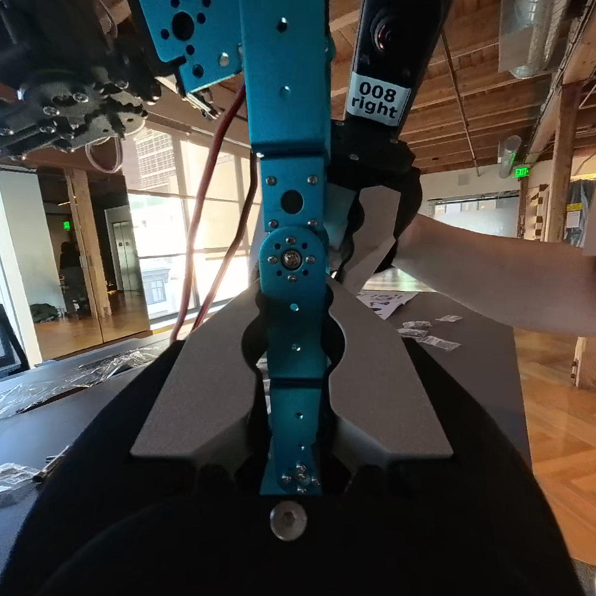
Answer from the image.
What is the true 3D distance from the surface at (350, 318) to the dark table at (11, 435)? Answer in a sentence.
Answer: The straight-line distance between the surface at (350, 318) and the dark table at (11, 435) is 48.1 centimeters.
From where this photo was taken, how far away is the dark table at (11, 435)? Answer in a sentence.
Answer: Measured from the camera, the dark table at (11, 435) is 37.0 centimeters away.
How much distance separates the camera from the surface at (565, 183)? Answer in a sentence.
Answer: The camera sees the surface at (565, 183) at a depth of 390.4 centimeters.
If I'm looking through this camera, how far away is the surface at (27, 492)? Answer in a sentence.
Answer: From where the picture was taken, the surface at (27, 492) is about 27.7 centimeters away.
Distance of the surface at (15, 400) relative to the surface at (229, 25)? Answer in a sentence.
Answer: Going straight from the surface at (229, 25) to the surface at (15, 400) covers 57.1 centimeters.
How far is the surface at (350, 318) from where the picture was taken? Answer in a sentence.
Answer: The surface at (350, 318) lies at roughly 10.3 centimeters from the camera.
Find how much deeper the surface at (15, 400) is than the surface at (172, 351) in this image. Answer in a sentence.
Answer: With the surface at (172, 351) set to zero depth, the surface at (15, 400) sits at 35.4 centimeters.
